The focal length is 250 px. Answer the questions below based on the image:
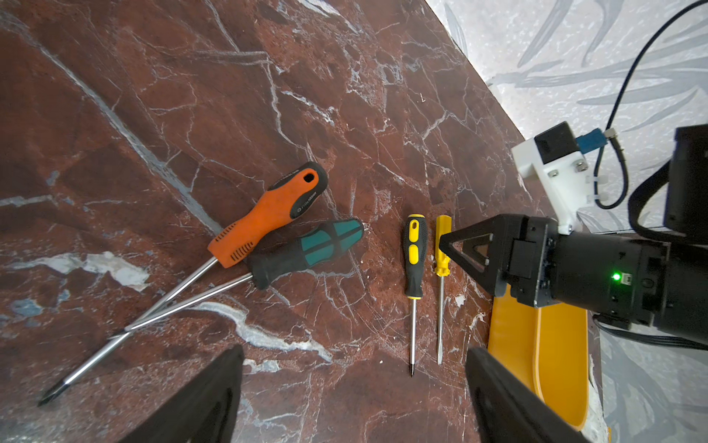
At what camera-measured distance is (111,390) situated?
0.452 ft

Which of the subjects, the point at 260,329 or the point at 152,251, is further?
the point at 260,329

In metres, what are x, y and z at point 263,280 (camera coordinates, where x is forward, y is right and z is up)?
(0.167, -0.060, -0.038)

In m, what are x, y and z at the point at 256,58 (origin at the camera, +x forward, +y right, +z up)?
(0.213, -0.082, 0.130)

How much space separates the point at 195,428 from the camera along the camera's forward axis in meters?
0.070

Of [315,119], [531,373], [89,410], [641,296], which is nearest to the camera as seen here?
[89,410]

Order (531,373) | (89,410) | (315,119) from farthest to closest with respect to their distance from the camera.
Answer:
(531,373) > (315,119) > (89,410)

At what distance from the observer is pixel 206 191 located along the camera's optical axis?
17.7 cm

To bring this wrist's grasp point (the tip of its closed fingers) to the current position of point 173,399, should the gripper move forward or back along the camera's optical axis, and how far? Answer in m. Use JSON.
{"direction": "back", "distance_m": 0.026}

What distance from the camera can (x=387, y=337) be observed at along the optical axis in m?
0.248

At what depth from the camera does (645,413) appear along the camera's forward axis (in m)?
0.548

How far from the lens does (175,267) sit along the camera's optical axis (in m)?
0.161

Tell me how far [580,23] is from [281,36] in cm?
45.3

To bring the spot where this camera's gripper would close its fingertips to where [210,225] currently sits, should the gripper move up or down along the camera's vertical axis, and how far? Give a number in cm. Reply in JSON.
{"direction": "up", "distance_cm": 4.7}

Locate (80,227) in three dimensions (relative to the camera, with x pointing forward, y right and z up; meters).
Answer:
(0.140, -0.153, -0.004)

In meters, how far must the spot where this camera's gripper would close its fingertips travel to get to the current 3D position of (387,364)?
0.172

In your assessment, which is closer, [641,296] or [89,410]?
[89,410]

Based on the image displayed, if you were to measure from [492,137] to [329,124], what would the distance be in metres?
0.335

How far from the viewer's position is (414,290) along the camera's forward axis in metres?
0.260

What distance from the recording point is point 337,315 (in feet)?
0.726

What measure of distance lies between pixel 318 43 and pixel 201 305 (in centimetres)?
24.8

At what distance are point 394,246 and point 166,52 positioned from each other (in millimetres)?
245

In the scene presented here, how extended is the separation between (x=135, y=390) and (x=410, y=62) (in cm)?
40.5

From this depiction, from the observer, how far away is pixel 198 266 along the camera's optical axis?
169 mm

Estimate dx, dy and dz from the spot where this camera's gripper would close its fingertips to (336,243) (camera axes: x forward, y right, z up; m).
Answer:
(0.102, -0.012, 0.034)

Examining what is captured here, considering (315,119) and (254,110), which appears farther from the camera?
(315,119)

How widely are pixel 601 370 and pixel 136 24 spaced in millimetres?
1025
